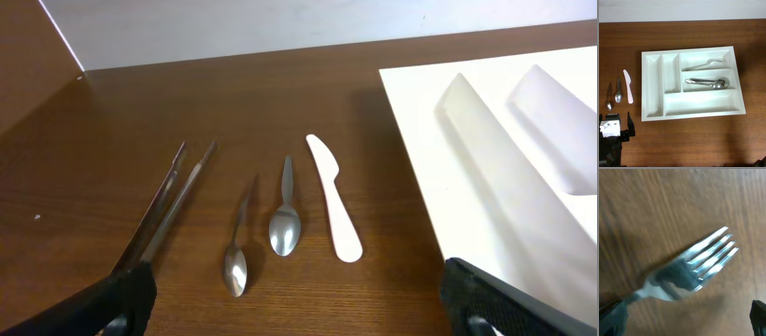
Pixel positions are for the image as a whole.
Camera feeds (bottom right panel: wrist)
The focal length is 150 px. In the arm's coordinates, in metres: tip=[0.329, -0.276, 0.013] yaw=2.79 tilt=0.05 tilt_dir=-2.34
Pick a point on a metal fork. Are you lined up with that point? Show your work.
Metal fork: pixel (688, 268)
Spot straight below the gripper: (686, 290)
Error right in the picture ≈ 0.002 m
Error up in the picture ≈ 0.019 m
Picture right, in the arm's axes = (cos(yaw), sin(yaw)) = (cos(2.79), sin(2.79)) = (-0.939, 0.344)
Picture up, in the arm's axes = (-sin(yaw), cos(yaw)) = (-0.344, -0.939)
Move = error right × picture right + error up × picture up = 0.002 × (-0.939, 0.344) + 0.019 × (-0.344, -0.939) = (-0.008, -0.017) m
Target = tip + move = (0.329, -0.276) + (-0.008, -0.017) = (0.321, -0.293) m
Distance to move = √((-0.008)² + (-0.017)²) = 0.019 m
Lined up (within 0.02 m)? 0.019 < 0.02, so yes
